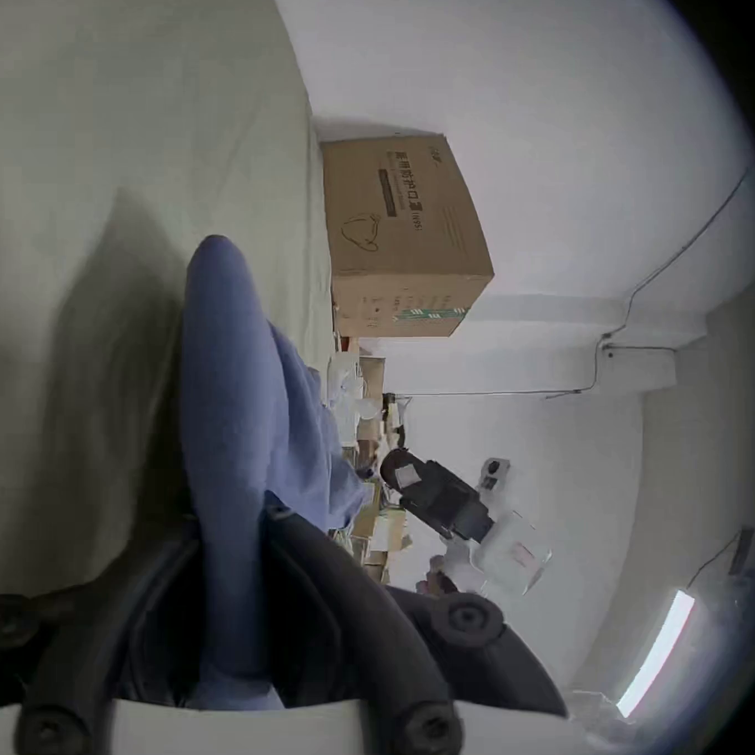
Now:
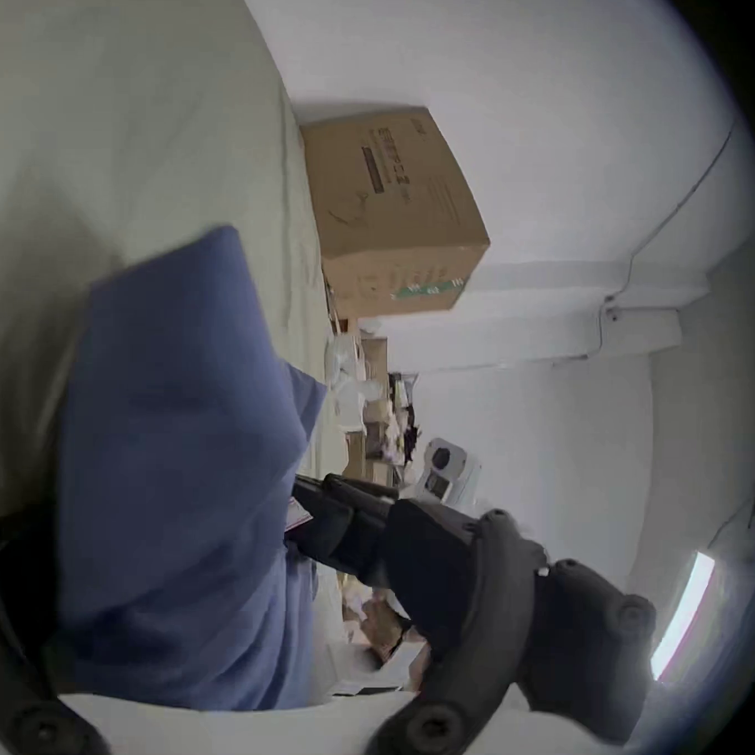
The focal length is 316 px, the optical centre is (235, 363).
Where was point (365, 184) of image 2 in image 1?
[379, 207]
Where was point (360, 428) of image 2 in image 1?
[353, 444]
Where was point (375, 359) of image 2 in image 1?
[372, 378]
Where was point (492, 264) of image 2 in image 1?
[494, 295]
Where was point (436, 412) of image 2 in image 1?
[428, 435]
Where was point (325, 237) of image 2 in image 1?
[336, 256]
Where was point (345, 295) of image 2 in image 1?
[348, 314]
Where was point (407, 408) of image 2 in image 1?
[398, 429]
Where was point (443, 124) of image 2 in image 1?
[459, 154]
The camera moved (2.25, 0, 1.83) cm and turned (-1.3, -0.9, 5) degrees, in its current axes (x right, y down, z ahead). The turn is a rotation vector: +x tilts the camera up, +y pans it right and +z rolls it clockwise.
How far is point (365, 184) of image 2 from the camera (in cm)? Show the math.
Same point in image 1: (379, 207)
Lens distortion: too large to triangulate
Estimated depth: about 78.8 cm
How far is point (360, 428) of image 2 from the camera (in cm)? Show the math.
Same point in image 1: (353, 444)
Lens distortion: too large to triangulate
Estimated depth: about 88.1 cm
